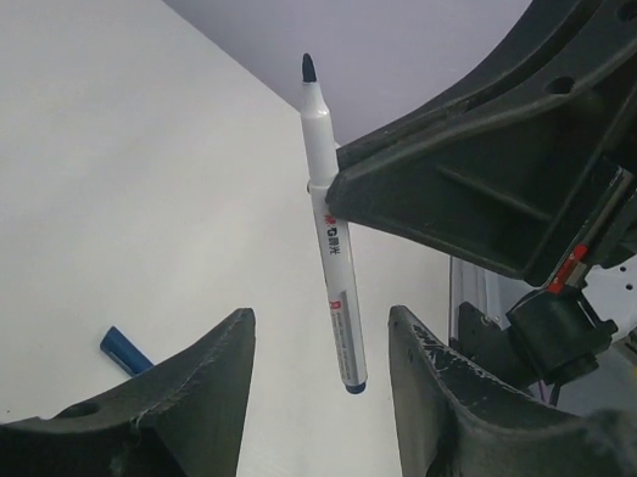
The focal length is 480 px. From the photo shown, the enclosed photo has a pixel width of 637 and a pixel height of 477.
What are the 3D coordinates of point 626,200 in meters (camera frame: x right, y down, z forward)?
(0.105, -0.013, 0.155)

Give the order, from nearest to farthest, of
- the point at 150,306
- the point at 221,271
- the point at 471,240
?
the point at 471,240
the point at 150,306
the point at 221,271

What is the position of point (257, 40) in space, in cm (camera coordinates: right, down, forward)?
(-8.4, -27.5, 66.3)

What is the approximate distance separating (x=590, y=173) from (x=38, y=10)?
514 millimetres

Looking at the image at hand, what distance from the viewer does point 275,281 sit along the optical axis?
0.43 meters

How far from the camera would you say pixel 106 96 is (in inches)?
17.62

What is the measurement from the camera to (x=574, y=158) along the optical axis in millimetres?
154

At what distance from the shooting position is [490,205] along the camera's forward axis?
160 millimetres

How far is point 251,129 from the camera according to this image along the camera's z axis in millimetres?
564

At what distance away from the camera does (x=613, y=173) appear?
0.490ft

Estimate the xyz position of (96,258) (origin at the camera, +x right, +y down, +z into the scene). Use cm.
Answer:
(-15.5, 1.4, 34.0)

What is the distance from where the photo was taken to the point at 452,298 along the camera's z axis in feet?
1.98

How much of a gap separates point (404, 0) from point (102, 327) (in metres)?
0.52

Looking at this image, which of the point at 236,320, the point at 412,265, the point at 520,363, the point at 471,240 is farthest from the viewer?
the point at 412,265

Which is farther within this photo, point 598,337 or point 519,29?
point 598,337

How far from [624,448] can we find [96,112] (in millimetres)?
468

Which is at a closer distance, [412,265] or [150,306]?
[150,306]

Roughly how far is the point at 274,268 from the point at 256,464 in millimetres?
176

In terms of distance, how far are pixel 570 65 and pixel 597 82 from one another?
1.1 cm

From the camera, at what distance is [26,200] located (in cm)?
33.5

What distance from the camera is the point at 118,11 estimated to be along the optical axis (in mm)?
545

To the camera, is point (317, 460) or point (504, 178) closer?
point (504, 178)

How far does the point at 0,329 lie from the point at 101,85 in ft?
0.86
